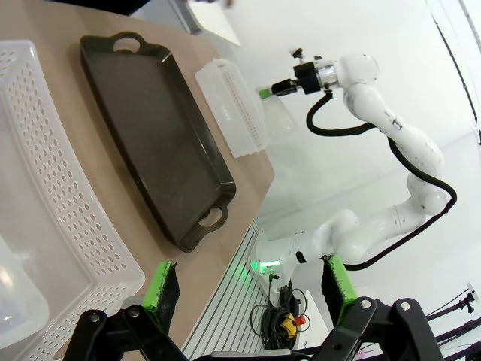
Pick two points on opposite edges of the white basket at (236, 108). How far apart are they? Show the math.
True size ~ 28.5 cm
Edge pixels: (213, 59), (257, 151)
Size in pixels = sqrt((257 - 213)**2 + (151 - 59)**2) = 102 px
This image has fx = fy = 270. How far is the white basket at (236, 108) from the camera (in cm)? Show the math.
Depth = focal length * true size / size in pixels = 270 * 28.5 / 102 = 75.4 cm
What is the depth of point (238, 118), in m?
0.73
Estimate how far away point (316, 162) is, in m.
1.66
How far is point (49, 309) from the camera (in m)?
0.22
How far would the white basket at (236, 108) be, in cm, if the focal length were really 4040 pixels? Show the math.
Depth = focal length * true size / size in pixels = 4040 * 28.5 / 102 = 1128.8 cm
